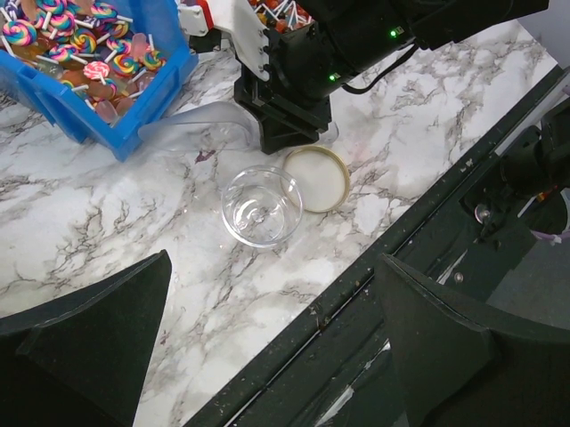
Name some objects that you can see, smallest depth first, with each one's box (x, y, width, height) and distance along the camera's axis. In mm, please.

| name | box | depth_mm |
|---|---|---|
| blue plastic bin | [0, 0, 198, 161] | 282 |
| rainbow swirl lollipop | [3, 20, 34, 26] | 330 |
| rainbow swirl lollipop | [31, 8, 15, 21] | 338 |
| rainbow swirl lollipop | [50, 11, 26, 22] | 346 |
| rainbow swirl lollipop | [47, 44, 31, 18] | 348 |
| rainbow swirl lollipop | [70, 28, 27, 25] | 359 |
| rainbow swirl lollipop | [97, 21, 33, 17] | 369 |
| rainbow swirl lollipop | [110, 54, 30, 23] | 370 |
| rainbow swirl lollipop | [106, 38, 26, 16] | 374 |
| rainbow swirl lollipop | [142, 50, 25, 21] | 382 |
| clear plastic cup | [222, 165, 81, 83] | 406 |
| clear plastic scoop | [138, 101, 122, 52] | 421 |
| gold jar lid | [282, 145, 68, 68] | 433 |

